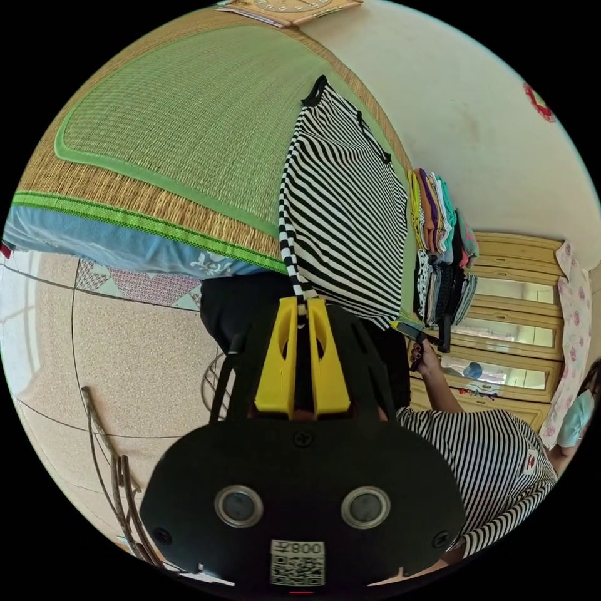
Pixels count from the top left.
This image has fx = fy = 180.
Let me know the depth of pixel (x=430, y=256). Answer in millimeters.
Around 1187 millimeters.

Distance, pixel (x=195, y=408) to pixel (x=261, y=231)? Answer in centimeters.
They're about 102.3 centimeters apart.

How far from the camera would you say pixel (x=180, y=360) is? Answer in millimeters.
717 millimeters or so.

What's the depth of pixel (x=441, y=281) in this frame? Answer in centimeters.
Roughly 114.8 centimeters from the viewpoint.

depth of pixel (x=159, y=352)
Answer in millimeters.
Looks like 638 millimeters.

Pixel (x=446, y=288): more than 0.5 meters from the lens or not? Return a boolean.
true

